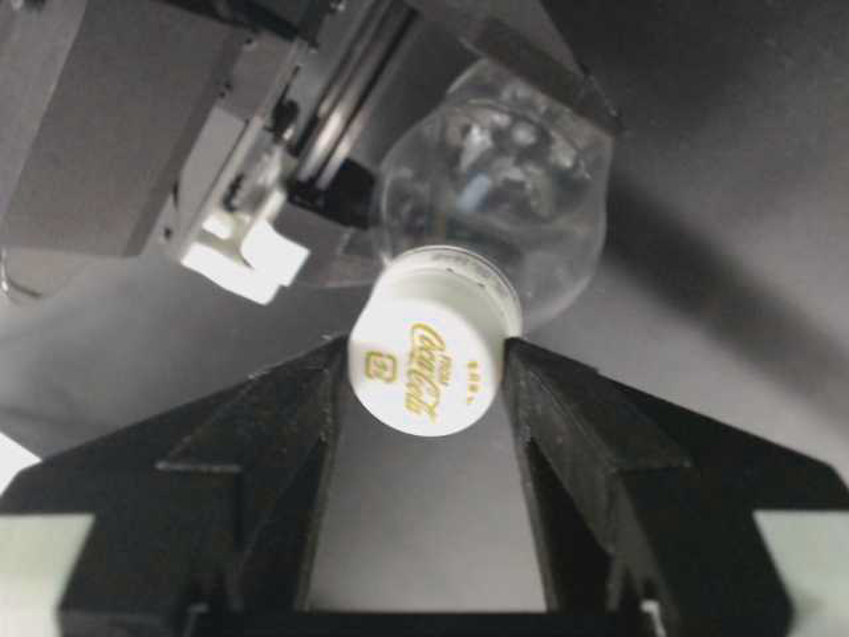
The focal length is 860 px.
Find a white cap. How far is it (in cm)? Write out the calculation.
Position in the image: (434, 324)
Edge pixels: (392, 426), (477, 257)
Span in the image = sqrt((477 - 392)**2 + (426 - 257)**2) = 189 px
True span ~ 3.7 cm
Depth = focal length * true span / span in the image = 860 * 3.7 / 189 = 16.8 cm
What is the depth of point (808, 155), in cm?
31.6
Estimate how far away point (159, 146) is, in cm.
16.8
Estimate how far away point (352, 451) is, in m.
0.427
